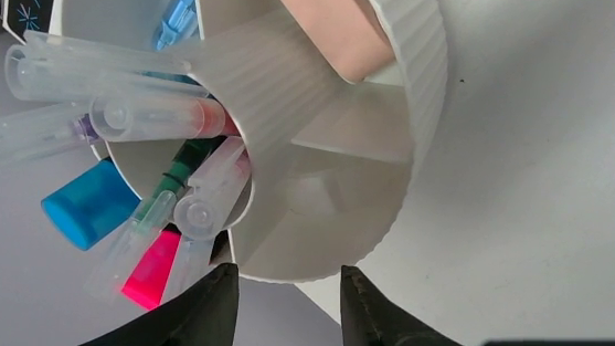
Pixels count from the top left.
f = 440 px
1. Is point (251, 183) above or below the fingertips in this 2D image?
Above.
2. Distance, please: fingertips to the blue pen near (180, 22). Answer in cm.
Approximately 13.4 cm.
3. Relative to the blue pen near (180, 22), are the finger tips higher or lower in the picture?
Lower.
